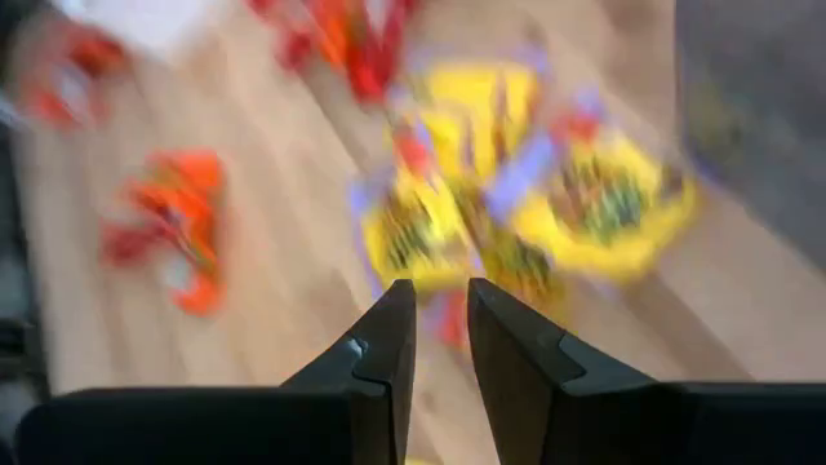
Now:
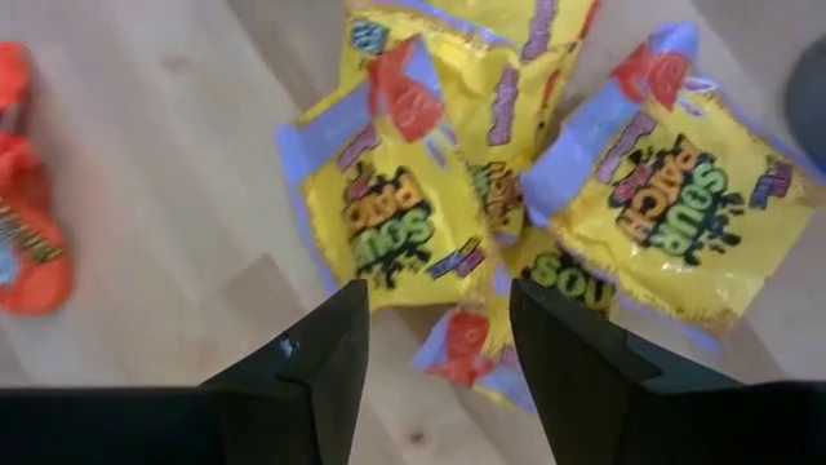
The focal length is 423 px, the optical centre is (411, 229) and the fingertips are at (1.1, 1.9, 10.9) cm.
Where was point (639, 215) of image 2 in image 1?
[570, 216]
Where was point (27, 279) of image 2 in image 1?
[199, 290]
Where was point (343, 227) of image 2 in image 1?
[381, 240]
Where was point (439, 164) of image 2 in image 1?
[435, 192]
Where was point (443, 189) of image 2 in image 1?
[438, 209]
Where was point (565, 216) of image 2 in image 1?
[517, 221]
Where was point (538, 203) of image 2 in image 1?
[498, 214]
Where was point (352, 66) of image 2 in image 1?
[386, 135]
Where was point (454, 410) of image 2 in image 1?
[454, 375]
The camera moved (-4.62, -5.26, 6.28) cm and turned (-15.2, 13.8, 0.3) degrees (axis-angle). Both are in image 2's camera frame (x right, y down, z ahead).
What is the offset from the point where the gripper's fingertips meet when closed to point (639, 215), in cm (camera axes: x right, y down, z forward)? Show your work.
Same point in image 1: (570, 216)
Lens distortion: small
With the camera's turn undone = (570, 216) rotated by (15.2, -13.8, -0.3) degrees = (465, 103)
Disparity in x = 465 - 639 = -174 px
Pixels from centre = 465 - 411 = 54 px
Depth = (focal length * move right - pixels from centre * move ahead) / disparity = (423 * (-4.62) - 54 * 6.28) / (-174) = (-1954.26 - 339.12) / (-174) = -2293.38 / (-174) = 13.2 cm
Right of the camera = (x - centre x) * depth / focal length = (639 - 411) * 13.2 / 423 = 7.1 cm
Down from the camera = (y - centre y) * depth / focal length = (215 - 229) * 13.2 / 423 = -0.4 cm
From the fingertips = (right, down, depth) - fingertips = (7.1, -0.4, 13.2) - (1.1, 1.9, 10.9) = (6.0, -2.3, 2.3) cm
Would closing now pinch that exact spot? no
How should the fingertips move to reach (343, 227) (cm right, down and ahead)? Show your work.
Same point in image 1: (381, 240)
Lens distortion: small
With the camera's turn undone = (381, 240) rotated by (15.2, -13.8, -0.3) degrees = (271, 123)
Disparity in y = 123 - 227 = -104 px
Pixels from centre = 123 - 229 = -106 px
Depth = (focal length * move down - pixels from centre * move ahead) / disparity = (423 * (-5.26) - (-106) * 6.28) / (-104) = (-2224.98 - (-665.68)) / (-104) = -1559.3 / (-104) = 15.0 cm
Right of the camera = (x - centre x) * depth / focal length = (343 - 411) * 15.0 / 423 = -2.4 cm
Down from the camera = (y - centre y) * depth / focal length = (227 - 229) * 15.0 / 423 = -0.1 cm
From the fingertips = (right, down, depth) - fingertips = (-2.4, -0.1, 15.0) - (1.1, 1.9, 10.9) = (-3.5, -2.0, 4.1) cm
Would closing now pinch that exact spot? no
